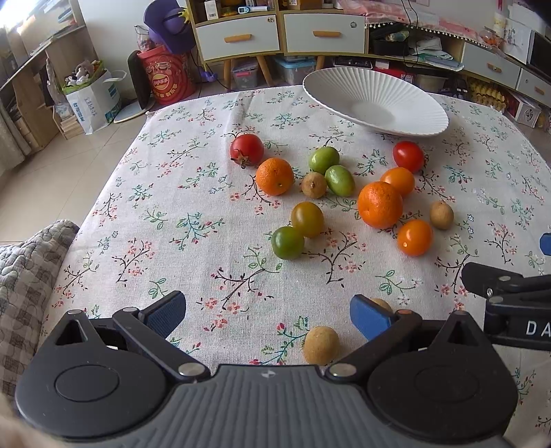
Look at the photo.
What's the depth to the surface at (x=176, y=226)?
Approximately 248 mm
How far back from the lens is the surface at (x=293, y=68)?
Approximately 1023 mm
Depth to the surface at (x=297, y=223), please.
Approximately 212 mm
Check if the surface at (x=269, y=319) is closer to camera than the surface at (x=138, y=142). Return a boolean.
True
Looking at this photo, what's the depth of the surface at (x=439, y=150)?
Approximately 273 mm
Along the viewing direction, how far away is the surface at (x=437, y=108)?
Approximately 277 mm
